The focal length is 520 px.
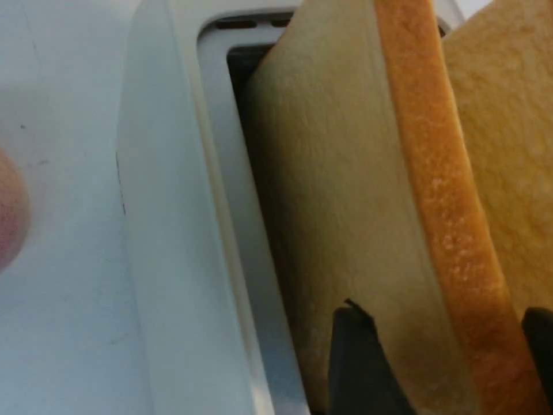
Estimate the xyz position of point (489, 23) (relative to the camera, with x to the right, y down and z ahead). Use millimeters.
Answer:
(56, -48, 143)

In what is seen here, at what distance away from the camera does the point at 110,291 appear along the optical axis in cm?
28.6

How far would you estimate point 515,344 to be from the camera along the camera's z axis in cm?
9.6

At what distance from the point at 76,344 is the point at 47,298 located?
0.098 ft

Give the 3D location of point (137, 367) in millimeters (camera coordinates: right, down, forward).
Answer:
(-76, 88, 280)

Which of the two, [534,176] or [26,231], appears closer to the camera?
[534,176]

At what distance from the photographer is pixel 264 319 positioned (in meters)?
0.14

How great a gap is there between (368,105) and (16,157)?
9.67 inches

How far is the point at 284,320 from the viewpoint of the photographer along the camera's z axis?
0.14 metres

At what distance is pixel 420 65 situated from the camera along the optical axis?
3.99 inches

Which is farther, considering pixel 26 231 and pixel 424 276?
pixel 26 231

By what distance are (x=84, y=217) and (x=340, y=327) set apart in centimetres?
22.6

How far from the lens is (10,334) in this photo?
0.866 feet

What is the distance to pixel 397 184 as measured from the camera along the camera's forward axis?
102 millimetres

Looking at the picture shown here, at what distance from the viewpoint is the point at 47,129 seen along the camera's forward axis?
29.9 cm

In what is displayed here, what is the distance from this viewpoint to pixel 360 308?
0.12 meters

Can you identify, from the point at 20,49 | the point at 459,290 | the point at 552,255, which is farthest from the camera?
the point at 20,49

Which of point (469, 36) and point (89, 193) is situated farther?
point (89, 193)

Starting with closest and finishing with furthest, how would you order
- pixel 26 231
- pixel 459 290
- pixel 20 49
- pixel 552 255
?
pixel 459 290 → pixel 552 255 → pixel 26 231 → pixel 20 49

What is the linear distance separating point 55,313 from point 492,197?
22.7 cm

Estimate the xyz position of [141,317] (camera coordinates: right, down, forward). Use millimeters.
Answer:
(-72, 59, 274)

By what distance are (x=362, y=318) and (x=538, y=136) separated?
0.07m
